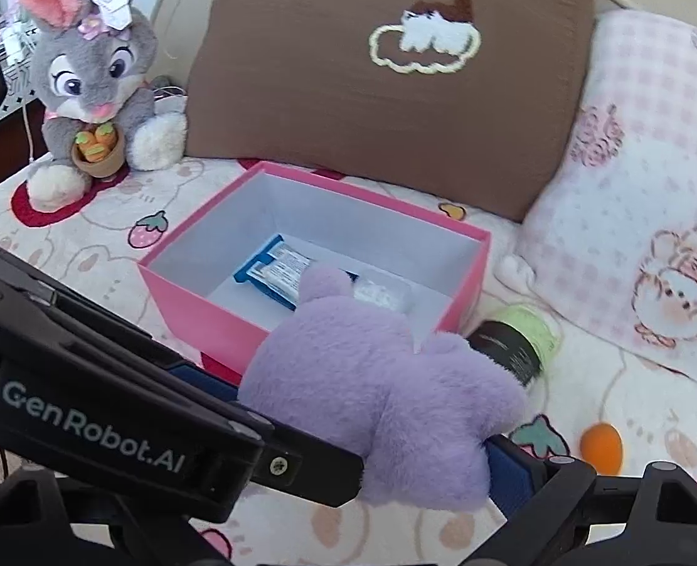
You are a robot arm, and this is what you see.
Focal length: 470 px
Input: Give a pixel on the small orange ball, and its distance along the optical axis in cm. Write "missing" for anything that's not in the picture.
Output: (601, 443), 33.2 centimetres
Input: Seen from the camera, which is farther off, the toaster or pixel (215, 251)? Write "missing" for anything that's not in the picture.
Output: missing
Input: Is pixel (460, 153) further back in the scene than pixel (465, 391)? Reply YES or NO.
Output: YES
Input: What is the true 3D distance from pixel (94, 283) to pixel (244, 557)?
Output: About 39.7 centimetres
